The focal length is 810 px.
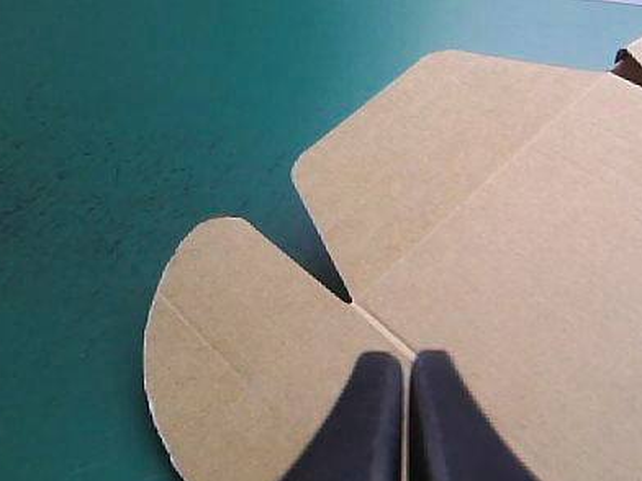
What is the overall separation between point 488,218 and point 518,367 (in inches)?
3.17

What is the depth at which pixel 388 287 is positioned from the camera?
0.372 meters

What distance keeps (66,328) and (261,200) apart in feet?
0.428

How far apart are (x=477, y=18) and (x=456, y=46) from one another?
54mm

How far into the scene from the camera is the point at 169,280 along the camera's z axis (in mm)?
429

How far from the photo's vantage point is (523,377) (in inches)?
12.68

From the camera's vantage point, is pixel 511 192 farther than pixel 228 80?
No

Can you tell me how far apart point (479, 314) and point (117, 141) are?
285mm

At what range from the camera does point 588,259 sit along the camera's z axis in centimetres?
34.8

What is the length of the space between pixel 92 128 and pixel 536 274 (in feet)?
1.050

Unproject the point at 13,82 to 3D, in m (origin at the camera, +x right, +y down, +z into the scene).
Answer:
(-0.212, -0.111, 0.582)

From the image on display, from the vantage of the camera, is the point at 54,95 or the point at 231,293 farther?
the point at 54,95

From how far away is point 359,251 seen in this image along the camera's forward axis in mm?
394

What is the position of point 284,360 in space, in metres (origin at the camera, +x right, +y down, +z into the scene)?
(-0.017, 0.055, 0.377)

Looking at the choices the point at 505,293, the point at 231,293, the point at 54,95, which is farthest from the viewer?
the point at 54,95

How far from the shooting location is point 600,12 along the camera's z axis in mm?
659

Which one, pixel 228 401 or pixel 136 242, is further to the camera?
pixel 136 242

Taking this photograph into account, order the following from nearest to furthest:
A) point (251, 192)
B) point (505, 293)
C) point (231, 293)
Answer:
point (505, 293) → point (231, 293) → point (251, 192)

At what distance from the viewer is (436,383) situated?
108mm

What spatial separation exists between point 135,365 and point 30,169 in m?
0.178

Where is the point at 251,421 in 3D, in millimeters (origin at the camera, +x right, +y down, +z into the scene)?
(-30, 79, 363)

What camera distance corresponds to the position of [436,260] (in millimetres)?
371

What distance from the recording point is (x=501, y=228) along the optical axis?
37.2 cm
